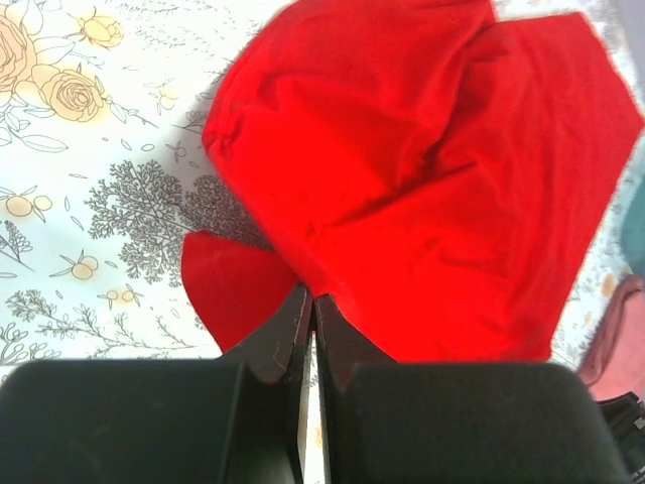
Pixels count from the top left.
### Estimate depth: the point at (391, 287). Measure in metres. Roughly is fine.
0.35 metres

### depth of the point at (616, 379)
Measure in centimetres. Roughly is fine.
63 centimetres

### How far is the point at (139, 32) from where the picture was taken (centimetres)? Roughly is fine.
23 centimetres

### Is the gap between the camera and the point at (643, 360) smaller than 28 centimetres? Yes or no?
No

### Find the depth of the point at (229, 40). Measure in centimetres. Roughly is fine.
25 centimetres

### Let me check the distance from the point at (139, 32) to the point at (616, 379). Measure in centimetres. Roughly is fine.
79 centimetres

